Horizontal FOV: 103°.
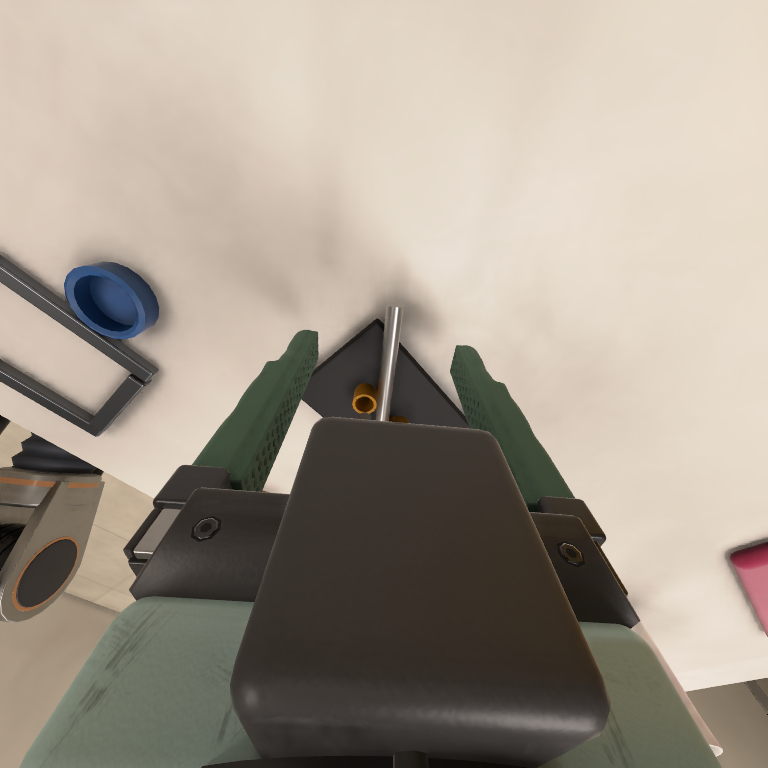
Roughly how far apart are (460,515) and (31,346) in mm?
309

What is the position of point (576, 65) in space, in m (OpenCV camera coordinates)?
(0.084, -0.139, 0.133)

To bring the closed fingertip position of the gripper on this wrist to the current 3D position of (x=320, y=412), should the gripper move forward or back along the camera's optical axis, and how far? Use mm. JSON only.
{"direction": "forward", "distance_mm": 55}

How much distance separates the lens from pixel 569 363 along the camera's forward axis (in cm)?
20.9

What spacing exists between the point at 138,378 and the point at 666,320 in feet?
1.154

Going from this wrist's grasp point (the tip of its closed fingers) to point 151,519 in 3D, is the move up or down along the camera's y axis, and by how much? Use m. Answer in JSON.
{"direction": "down", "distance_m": 0.046}

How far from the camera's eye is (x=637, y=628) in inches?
13.39

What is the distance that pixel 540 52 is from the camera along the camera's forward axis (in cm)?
13.1

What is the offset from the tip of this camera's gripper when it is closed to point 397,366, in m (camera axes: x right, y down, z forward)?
(0.008, 0.006, 0.034)

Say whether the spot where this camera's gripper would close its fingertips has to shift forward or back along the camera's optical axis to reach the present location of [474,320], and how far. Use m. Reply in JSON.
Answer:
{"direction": "forward", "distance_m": 0.026}

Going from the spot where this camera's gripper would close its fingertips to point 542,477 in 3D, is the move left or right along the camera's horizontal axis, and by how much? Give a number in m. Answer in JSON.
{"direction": "right", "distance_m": 0.044}

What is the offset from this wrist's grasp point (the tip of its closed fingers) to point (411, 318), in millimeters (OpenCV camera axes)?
(16, -24, 27)

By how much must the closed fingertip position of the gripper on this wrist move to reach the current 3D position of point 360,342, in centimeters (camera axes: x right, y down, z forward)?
(-1.6, -0.9, 2.5)

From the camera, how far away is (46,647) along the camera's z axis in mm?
1807

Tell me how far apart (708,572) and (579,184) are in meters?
0.449

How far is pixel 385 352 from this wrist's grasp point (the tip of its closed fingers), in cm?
1.8

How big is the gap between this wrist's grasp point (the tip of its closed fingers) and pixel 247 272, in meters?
0.097

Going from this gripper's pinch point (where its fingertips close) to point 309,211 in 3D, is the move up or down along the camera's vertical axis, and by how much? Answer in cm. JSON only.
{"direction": "up", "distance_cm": 7.5}

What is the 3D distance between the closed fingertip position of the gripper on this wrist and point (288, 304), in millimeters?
73

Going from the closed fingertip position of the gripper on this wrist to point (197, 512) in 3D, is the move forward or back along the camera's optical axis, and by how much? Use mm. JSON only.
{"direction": "back", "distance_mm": 111}
